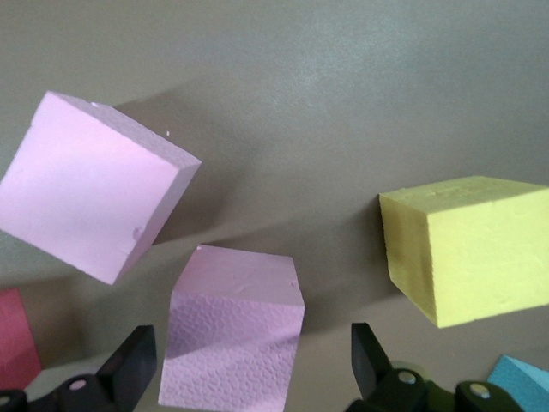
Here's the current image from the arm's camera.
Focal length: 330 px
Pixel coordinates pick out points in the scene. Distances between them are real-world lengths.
How far is the spot at pixel [438, 225] away from the spot at pixel [289, 293]?
Answer: About 7.5 cm.
How far does the camera sit from the spot at pixel [184, 16]?
Answer: About 17.8 cm.
The spot at pixel [438, 225]: less than 30 cm from camera?
Answer: Yes.
